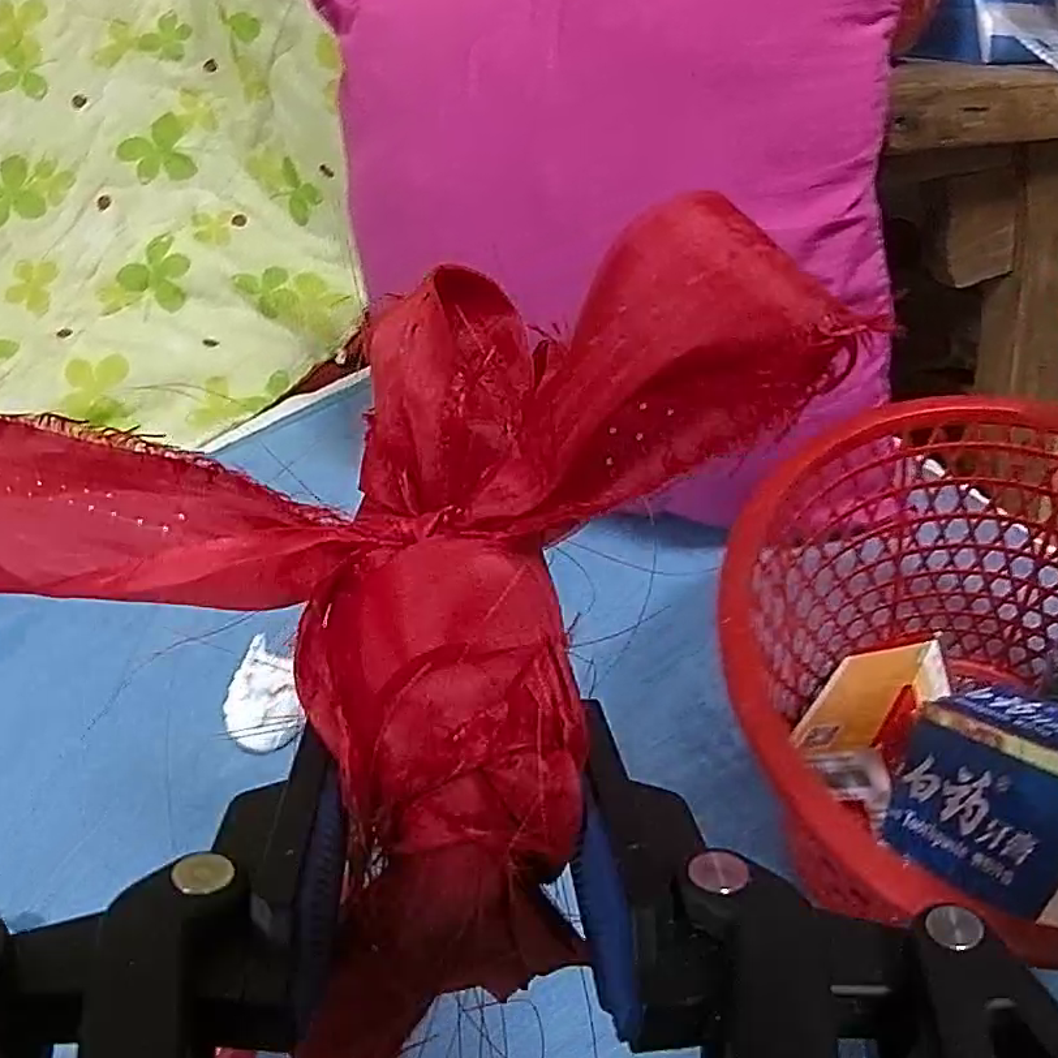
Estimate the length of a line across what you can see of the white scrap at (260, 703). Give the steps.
True span ≈ 6.4 cm
Opposite edges: (250, 641), (269, 752)
Span in pixels = sqrt((269 - 250)^2 + (752 - 641)^2) = 113 px
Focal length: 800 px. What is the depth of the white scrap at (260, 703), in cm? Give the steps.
Depth = focal length * true span / span in pixels = 800 * 6.4 / 113 = 45.3 cm
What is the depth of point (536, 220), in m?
0.395
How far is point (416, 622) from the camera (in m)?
0.099
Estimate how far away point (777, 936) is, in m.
0.065
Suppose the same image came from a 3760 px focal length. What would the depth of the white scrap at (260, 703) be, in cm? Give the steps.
Depth = focal length * true span / span in pixels = 3760 * 6.4 / 113 = 213.0 cm
